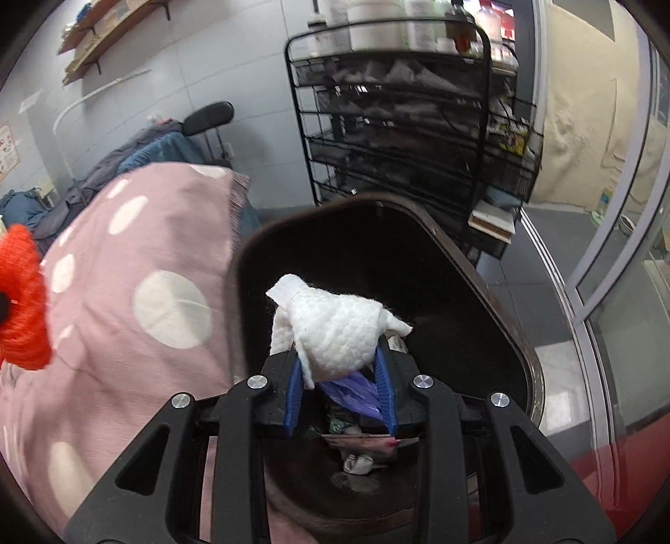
Could you check which is nearer to the camera, pixel (498, 143) or pixel (385, 317)? Tell me briefly.
Answer:
Pixel (385, 317) is closest.
how far away is pixel (442, 330) from the camera in this shot
Tell me briefly.
Answer:
That's 10.3 inches.
Do you think the dark trash bin seen at (481, 288) or the crumpled white tissue seen at (335, 330) is closer to the camera? Tell me briefly.
Answer:
Should be the crumpled white tissue.
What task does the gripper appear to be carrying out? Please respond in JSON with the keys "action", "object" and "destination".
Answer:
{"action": "discard", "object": "crumpled white tissue", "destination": "dark trash bin"}
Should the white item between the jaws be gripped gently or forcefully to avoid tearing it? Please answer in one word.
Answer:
Gently
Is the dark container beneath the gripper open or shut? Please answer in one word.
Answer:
Open
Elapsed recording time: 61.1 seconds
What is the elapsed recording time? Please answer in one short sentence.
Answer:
The elapsed recording time is 61.1 seconds.
How do pixel (477, 357) and pixel (169, 91) compare, which is closer to the camera? Tell me briefly.
Answer:
The closer one is pixel (477, 357).
